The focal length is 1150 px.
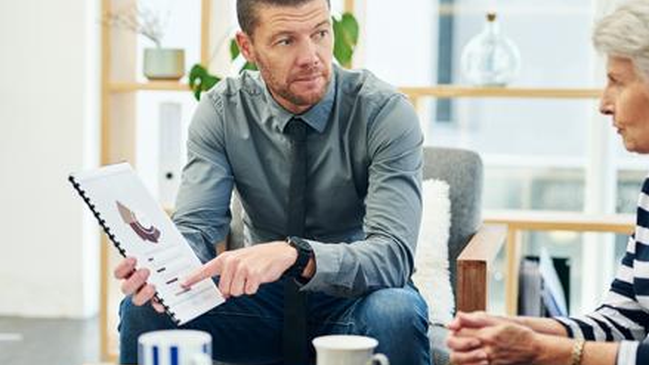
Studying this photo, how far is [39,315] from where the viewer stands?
4539 millimetres

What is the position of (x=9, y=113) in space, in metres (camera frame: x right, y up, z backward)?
(-1.23, 0.27, -4.49)

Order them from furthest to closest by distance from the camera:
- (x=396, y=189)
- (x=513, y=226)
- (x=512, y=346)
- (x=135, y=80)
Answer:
(x=135, y=80) → (x=513, y=226) → (x=396, y=189) → (x=512, y=346)

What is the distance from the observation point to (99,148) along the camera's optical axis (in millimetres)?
4307

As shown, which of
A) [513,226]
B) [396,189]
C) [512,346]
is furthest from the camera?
[513,226]

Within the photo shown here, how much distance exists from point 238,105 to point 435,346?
67 cm

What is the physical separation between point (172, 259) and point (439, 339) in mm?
653

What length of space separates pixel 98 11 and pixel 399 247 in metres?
2.61

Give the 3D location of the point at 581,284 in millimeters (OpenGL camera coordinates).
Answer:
(1096, -435, -4904)

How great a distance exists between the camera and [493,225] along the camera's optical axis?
9.85 ft

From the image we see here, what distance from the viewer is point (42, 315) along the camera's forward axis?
454 centimetres

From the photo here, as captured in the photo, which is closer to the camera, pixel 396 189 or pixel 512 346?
pixel 512 346

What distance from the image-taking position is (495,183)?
16.6 feet

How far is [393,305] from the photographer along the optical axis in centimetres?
213

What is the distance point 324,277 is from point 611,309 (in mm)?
525

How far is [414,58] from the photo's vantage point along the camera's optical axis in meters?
5.04

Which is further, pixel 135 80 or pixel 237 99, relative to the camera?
pixel 135 80

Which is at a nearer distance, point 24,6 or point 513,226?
point 513,226

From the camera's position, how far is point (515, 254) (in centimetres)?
358

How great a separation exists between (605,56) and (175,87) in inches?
93.5

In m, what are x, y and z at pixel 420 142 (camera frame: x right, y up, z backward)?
(0.20, 0.08, -2.42)

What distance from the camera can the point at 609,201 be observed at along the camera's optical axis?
4831 millimetres

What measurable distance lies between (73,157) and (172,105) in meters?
0.72
